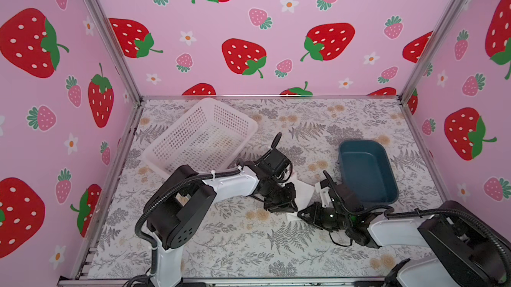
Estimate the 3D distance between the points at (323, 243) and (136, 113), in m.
0.927
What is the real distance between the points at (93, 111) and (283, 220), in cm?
73.1
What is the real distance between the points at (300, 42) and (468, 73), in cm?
56.1
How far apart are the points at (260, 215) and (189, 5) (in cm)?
74.5
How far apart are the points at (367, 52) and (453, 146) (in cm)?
46.0
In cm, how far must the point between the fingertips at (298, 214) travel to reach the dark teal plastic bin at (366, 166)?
31.5
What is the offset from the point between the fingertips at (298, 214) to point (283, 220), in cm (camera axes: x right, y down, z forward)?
-5.0, 1.6, -0.4
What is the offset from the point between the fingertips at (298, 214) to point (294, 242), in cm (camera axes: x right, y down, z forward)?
-2.0, 6.8, -4.9
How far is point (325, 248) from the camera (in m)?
0.839
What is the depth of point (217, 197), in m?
0.577
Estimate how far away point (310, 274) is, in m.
0.796
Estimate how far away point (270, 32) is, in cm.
104.4
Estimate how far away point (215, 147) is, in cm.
106.8
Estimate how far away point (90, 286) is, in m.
0.785
